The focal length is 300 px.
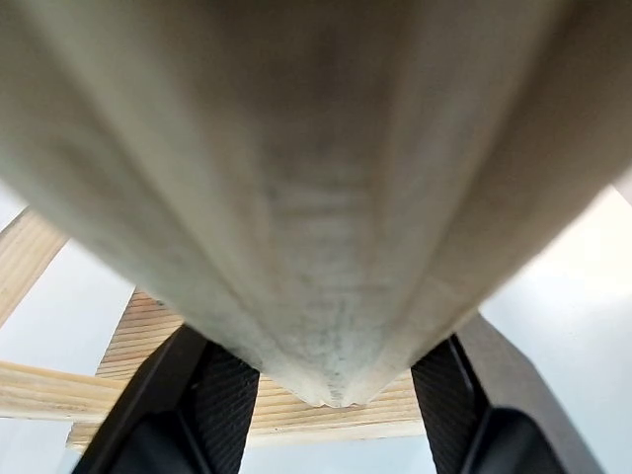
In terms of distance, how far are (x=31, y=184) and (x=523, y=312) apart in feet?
0.87

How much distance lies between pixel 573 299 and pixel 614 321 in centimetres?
2.7

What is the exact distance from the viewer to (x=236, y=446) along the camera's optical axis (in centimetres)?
7.3

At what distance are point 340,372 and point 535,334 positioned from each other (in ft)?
0.66

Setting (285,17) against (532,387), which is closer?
(285,17)

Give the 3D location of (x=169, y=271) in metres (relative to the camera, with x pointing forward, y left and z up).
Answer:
(0.048, 0.025, -0.002)

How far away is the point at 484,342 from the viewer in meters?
0.06

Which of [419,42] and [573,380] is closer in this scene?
[419,42]

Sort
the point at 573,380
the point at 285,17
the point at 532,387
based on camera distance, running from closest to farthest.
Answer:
the point at 285,17 → the point at 532,387 → the point at 573,380

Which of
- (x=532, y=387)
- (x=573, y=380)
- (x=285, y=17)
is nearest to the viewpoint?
(x=285, y=17)

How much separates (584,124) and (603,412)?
22.3cm

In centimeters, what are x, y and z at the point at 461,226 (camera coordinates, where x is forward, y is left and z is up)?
(4.2, -1.9, 0.4)

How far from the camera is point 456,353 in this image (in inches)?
2.40

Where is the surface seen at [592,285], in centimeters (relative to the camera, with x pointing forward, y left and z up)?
(22.4, -20.1, -2.2)

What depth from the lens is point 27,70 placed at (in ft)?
0.10

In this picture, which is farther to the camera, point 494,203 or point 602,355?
point 602,355

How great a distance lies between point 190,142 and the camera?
3.5 cm

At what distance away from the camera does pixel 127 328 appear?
203 millimetres

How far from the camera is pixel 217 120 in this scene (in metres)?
0.03

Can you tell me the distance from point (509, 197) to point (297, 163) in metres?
0.03

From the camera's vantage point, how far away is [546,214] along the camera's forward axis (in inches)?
1.62

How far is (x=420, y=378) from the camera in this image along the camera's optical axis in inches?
3.08
